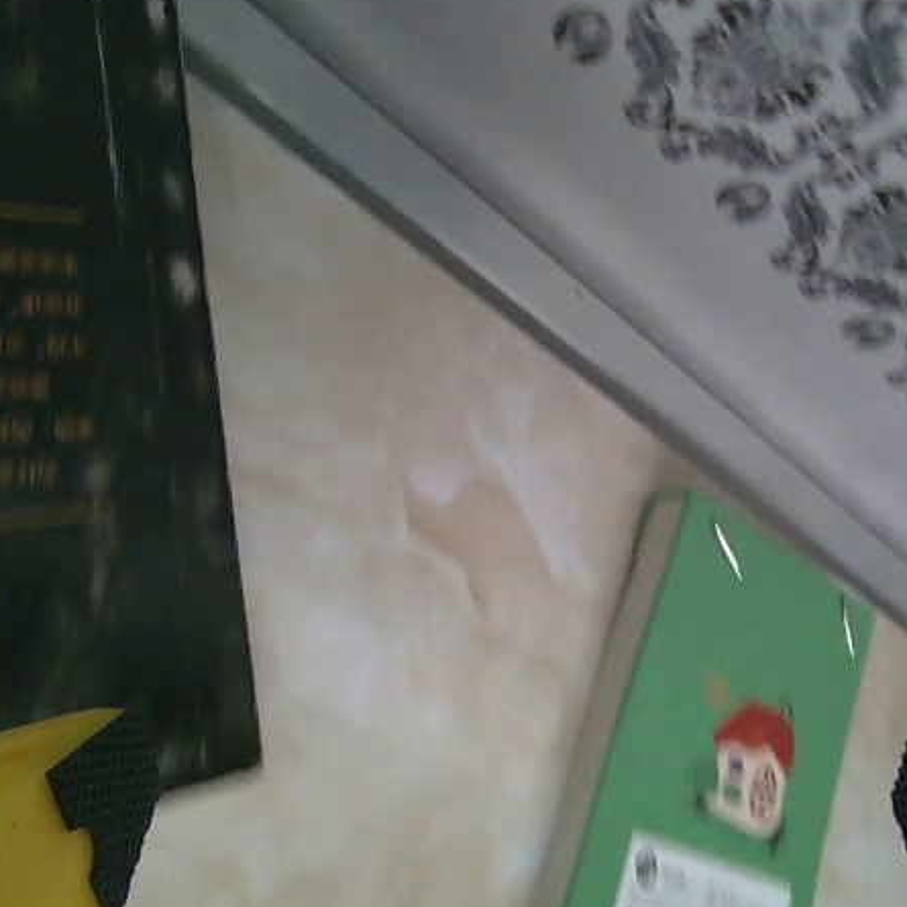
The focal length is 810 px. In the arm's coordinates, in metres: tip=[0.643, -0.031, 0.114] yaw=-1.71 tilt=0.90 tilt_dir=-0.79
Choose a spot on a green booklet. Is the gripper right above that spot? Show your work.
Green booklet: at (738, 744)
Where the gripper would land: (262, 706)
Offset right in the picture: about 0.125 m
Offset up in the picture: about -0.014 m
Picture right, in the arm's axes = (cos(yaw), sin(yaw)) = (cos(-1.71), sin(-1.71)) = (-0.139, -0.990)
Picture up, in the arm's axes = (-sin(yaw), cos(yaw)) = (0.990, -0.139)
Move = offset right * picture right + offset up * picture up = 0.125 * (-0.139, -0.990) + (-0.014) * (0.990, -0.139) = (-0.031, -0.122) m
Target = tip + move = (0.643, -0.031) + (-0.031, -0.122) = (0.612, -0.153) m
Length of the move = sqrt((-0.031)^2 + (-0.122)^2) = 0.126 m
Lined up (within 0.02 m)? 0.126 >= 0.02, so no
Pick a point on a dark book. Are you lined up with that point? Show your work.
Dark book: at (25, 378)
Where the gripper would land: (262, 706)
Offset right in the picture: about -0.050 m
Offset up in the picture: about 0.057 m
Picture right, in the arm's axes = (cos(yaw), sin(yaw)) = (cos(-1.71), sin(-1.71)) = (-0.139, -0.990)
Picture up, in the arm's axes = (-sin(yaw), cos(yaw)) = (0.990, -0.139)
Move = offset right * picture right + offset up * picture up = -0.050 * (-0.139, -0.990) + 0.057 * (0.990, -0.139) = (0.063, 0.042) m
Target = tip + move = (0.643, -0.031) + (0.063, 0.042) = (0.706, 0.011) m
Length of the move = sqrt(0.063^2 + 0.042^2) = 0.076 m
Lined up (within 0.02 m)? 0.076 >= 0.02, so no
